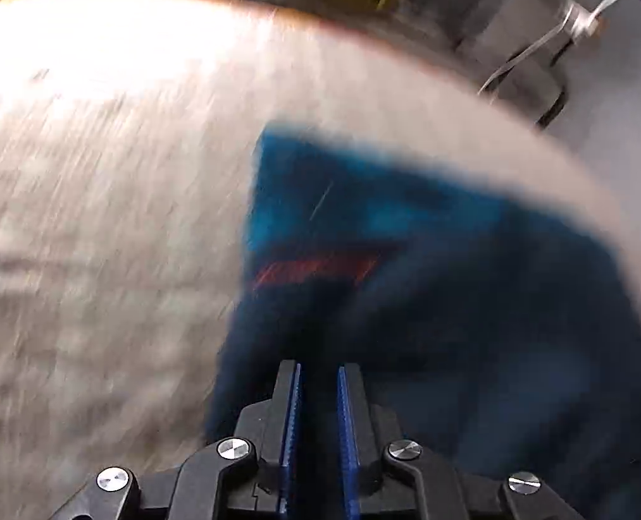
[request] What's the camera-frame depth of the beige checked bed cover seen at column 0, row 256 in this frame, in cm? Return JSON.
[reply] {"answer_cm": 14.9}
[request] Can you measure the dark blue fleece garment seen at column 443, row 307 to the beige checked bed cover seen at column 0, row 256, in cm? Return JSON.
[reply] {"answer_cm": 21.4}
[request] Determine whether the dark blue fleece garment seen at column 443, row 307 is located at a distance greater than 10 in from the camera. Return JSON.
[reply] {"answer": false}
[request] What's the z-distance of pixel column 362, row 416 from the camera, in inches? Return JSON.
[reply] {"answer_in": 3.3}
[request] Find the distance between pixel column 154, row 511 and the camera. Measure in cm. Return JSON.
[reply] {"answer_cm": 5.8}
